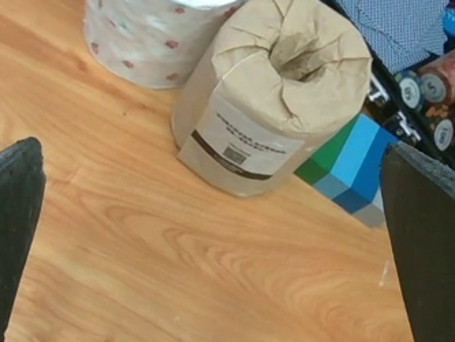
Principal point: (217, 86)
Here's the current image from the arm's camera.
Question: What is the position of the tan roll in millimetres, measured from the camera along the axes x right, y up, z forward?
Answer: 38, 4, 353

